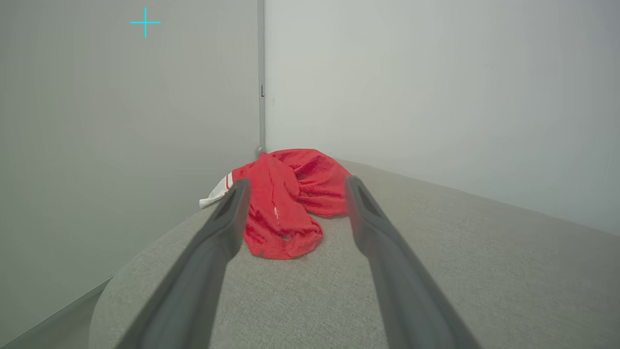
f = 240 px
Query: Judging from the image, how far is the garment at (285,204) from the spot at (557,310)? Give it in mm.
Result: 323
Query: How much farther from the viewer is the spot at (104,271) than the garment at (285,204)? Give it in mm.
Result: 201
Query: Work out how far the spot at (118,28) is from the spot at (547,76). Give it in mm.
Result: 902
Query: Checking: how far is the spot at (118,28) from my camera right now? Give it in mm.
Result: 445
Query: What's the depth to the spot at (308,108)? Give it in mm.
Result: 796
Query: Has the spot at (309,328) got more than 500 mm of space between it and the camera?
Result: No.
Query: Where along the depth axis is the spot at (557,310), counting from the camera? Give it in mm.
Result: 230
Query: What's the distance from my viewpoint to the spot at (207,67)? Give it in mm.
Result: 633
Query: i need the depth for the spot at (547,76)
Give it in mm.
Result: 496
